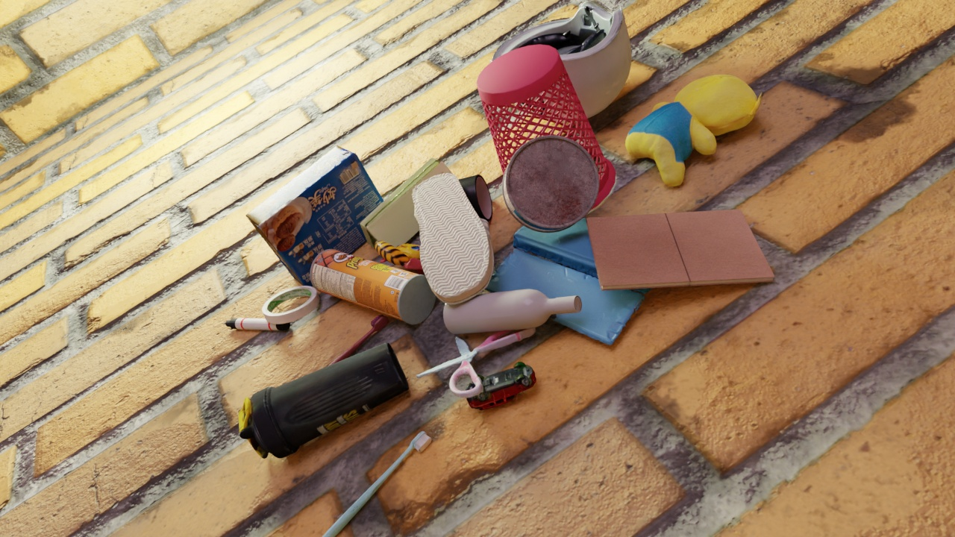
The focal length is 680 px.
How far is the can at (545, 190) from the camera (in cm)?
95.7
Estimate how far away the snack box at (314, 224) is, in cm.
119.0
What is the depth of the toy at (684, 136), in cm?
105.8
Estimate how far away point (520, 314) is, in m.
0.882
